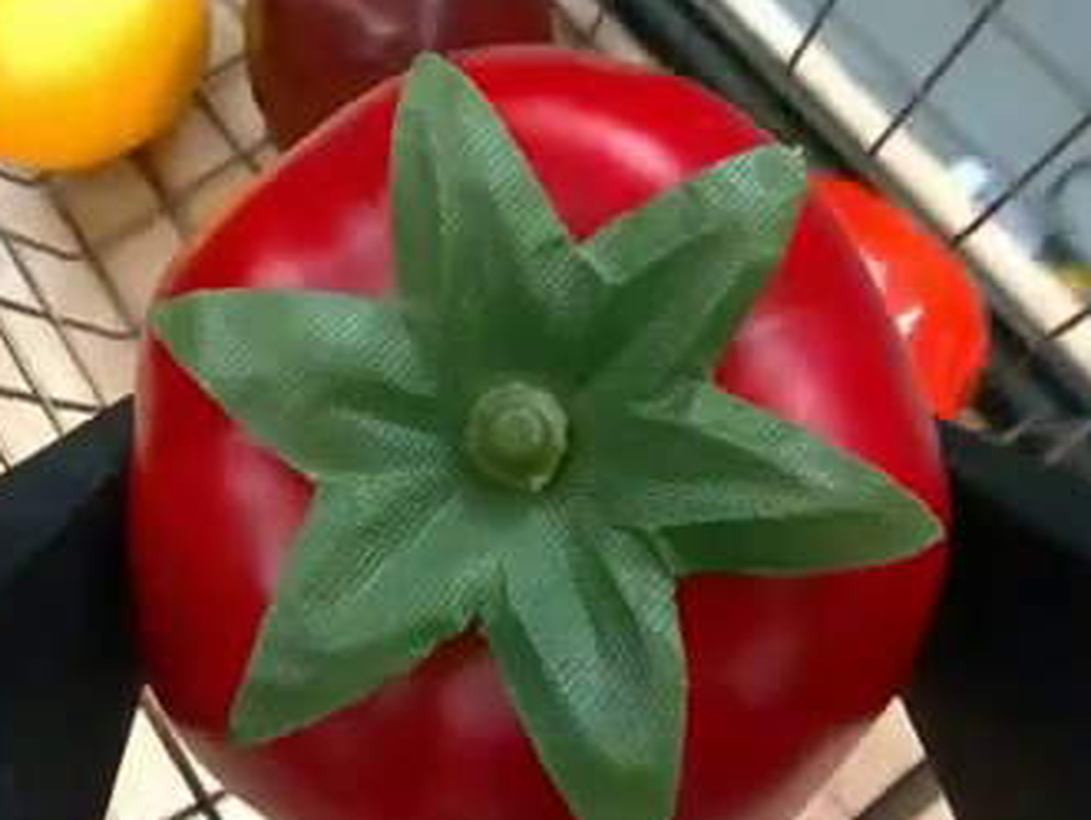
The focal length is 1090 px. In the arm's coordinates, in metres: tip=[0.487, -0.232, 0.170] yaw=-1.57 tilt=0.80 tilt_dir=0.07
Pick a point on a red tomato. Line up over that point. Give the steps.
Red tomato: pixel (520, 474)
Spot straight below the gripper: (537, 450)
Error right in the image ≈ -0.002 m
Error up in the image ≈ -0.011 m
Image right, in the arm's axes = (cos(yaw), sin(yaw)) = (cos(-1.57), sin(-1.57)) = (0.001, -1.000)
Image up, in the arm's axes = (-sin(yaw), cos(yaw)) = (1.000, 0.001)
Move = error right × image right + error up × image up = -0.002 × (0.001, -1.000) + (-0.011) × (1.000, 0.001) = (-0.011, 0.002) m
Goal = tip + move = (0.487, -0.232) + (-0.011, 0.002) = (0.476, -0.230) m
Length of the move = √((-0.011)² + 0.002²) = 0.011 m
Lined up to begin with (within 0.02 m)? 0.011 < 0.02, so yes
